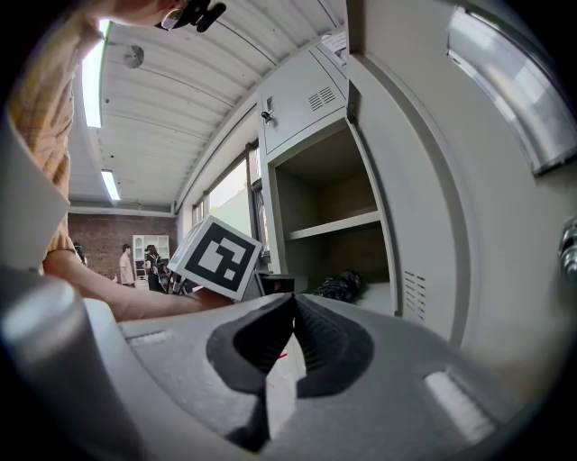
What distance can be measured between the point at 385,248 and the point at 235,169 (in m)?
2.33

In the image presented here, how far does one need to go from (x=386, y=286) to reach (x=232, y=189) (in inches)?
92.09

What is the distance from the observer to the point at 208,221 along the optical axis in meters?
0.12

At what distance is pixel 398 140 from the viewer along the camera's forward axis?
119 mm

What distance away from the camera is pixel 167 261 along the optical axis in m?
3.27

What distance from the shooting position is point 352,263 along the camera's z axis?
1.970 feet

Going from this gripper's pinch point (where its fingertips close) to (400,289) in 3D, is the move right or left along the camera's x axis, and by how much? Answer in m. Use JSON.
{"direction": "right", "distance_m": 0.192}

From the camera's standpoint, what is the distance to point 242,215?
6.091ft

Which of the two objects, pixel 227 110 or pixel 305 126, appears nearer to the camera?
pixel 305 126

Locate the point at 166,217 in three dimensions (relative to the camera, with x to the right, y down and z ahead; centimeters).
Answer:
(-394.5, -30.4, 345.6)

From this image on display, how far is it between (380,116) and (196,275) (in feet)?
0.92

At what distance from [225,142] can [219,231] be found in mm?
2084

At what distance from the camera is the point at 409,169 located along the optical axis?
11.9 centimetres

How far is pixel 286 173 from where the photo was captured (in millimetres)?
455

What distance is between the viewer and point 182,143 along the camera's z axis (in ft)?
5.58

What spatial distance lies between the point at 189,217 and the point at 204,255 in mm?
4234

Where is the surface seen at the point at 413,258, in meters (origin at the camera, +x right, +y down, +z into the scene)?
(0.168, 0.044, 0.146)

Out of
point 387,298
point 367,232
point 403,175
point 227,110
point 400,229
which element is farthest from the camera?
point 227,110

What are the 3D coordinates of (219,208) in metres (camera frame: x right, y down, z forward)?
(-1.323, -0.348, 2.372)

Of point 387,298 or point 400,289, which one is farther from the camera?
point 387,298

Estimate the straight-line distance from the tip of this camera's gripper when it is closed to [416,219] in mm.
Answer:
172

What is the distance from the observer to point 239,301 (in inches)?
4.72

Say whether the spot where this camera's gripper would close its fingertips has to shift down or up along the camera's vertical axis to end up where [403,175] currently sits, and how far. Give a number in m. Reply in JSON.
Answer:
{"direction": "up", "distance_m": 0.119}

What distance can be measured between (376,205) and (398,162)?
480 mm

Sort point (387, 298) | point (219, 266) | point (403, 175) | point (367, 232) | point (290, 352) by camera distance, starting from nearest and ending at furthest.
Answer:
point (219, 266)
point (403, 175)
point (387, 298)
point (290, 352)
point (367, 232)

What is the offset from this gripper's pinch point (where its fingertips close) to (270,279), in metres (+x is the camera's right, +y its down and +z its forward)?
(-0.015, 0.009, 0.045)
